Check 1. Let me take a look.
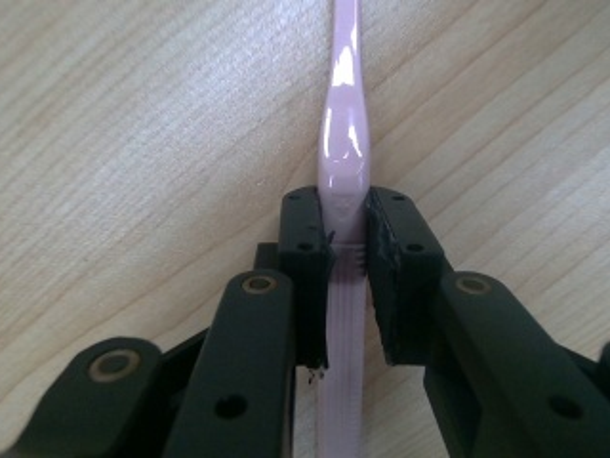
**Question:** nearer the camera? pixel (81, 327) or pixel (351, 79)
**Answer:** Pixel (351, 79), it seems.

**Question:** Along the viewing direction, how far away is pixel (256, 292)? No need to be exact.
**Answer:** About 3 inches from the camera.

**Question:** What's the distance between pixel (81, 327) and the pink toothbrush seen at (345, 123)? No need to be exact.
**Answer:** About 4 inches, straight-line.

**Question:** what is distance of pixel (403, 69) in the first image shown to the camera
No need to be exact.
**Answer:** Pixel (403, 69) in the first image shown sits about 4 inches away.

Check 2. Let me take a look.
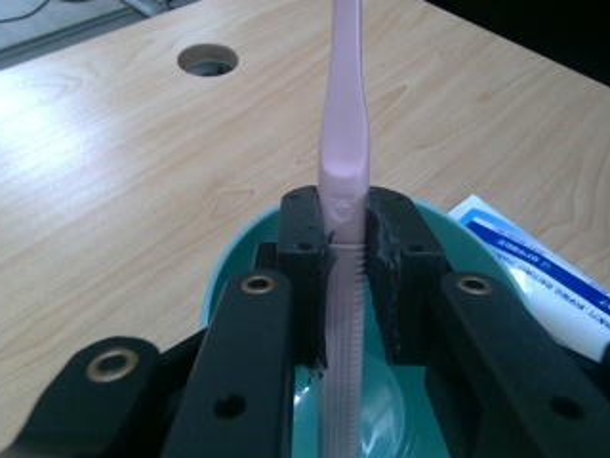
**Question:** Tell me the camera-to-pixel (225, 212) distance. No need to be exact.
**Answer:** 10 inches.

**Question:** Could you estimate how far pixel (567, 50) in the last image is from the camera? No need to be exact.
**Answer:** 19 inches from the camera.

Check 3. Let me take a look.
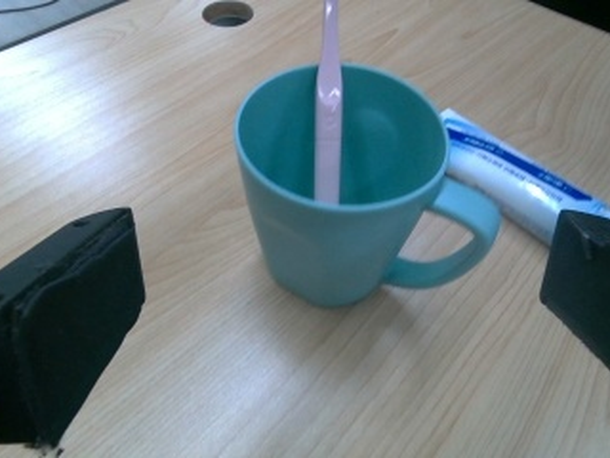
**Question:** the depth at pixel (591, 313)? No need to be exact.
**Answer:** The depth is 3 inches.

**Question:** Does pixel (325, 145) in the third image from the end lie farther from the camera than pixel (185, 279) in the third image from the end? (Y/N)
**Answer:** N

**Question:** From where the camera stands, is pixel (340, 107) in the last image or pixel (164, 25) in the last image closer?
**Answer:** That's pixel (340, 107) in the last image.

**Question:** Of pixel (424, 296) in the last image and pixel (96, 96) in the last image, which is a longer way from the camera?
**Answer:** Farther: pixel (96, 96) in the last image

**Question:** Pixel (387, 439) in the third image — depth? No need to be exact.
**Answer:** 8 inches, roughly.

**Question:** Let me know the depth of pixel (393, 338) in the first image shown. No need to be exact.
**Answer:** 3 inches from the camera.

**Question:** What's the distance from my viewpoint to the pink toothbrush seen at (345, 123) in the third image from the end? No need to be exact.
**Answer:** Close to 4 inches.

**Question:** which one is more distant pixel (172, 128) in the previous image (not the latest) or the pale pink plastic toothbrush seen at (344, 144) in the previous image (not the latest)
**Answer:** That would be pixel (172, 128) in the previous image (not the latest).

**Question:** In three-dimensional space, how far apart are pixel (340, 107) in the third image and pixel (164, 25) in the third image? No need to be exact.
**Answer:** approx 11 inches

